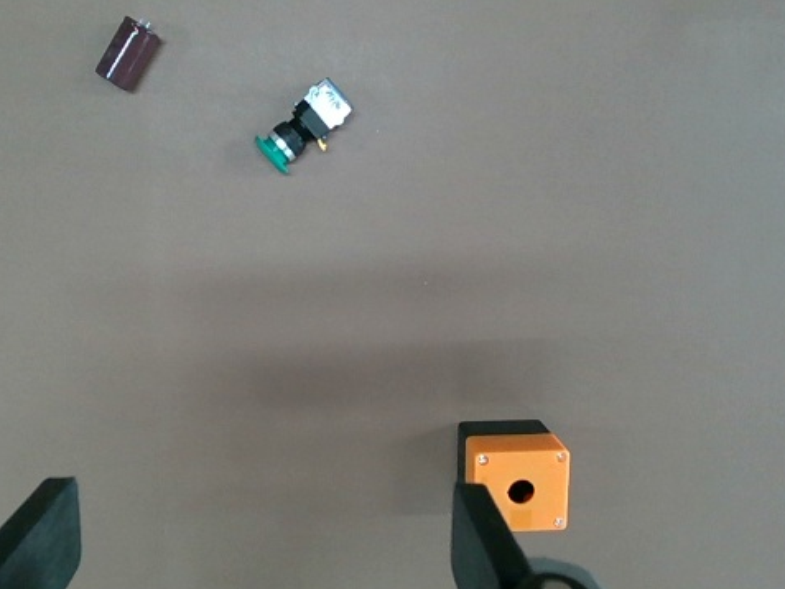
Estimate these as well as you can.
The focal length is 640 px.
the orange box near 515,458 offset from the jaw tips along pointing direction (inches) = 13.2
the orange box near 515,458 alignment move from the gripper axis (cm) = right: 17.8; down: 13.7
